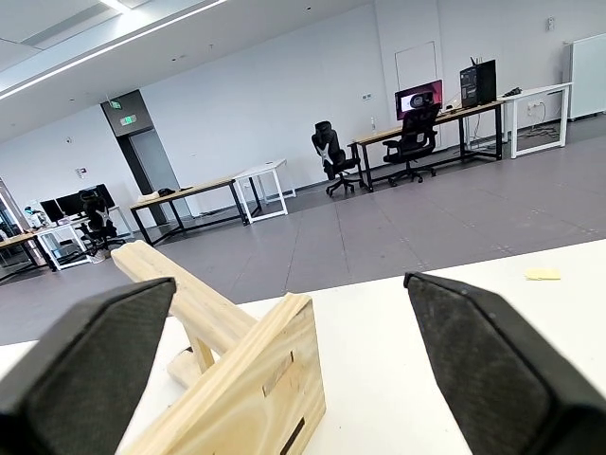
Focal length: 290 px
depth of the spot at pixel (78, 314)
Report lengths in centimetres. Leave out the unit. 6.6
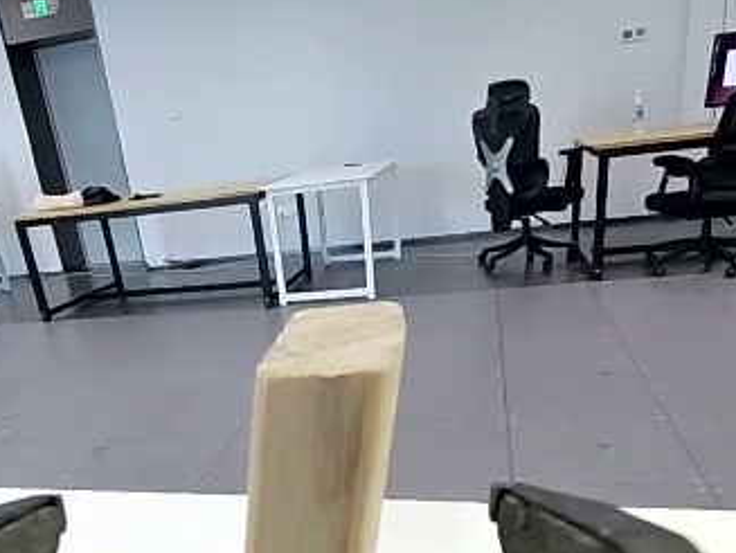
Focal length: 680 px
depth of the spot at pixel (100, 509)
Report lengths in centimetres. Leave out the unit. 49.3
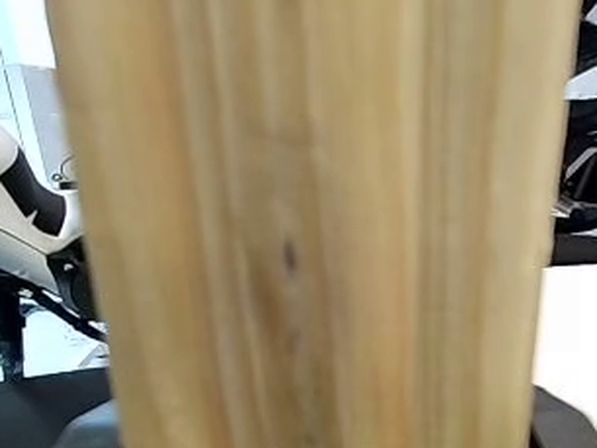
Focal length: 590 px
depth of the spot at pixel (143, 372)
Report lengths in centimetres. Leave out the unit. 6.3
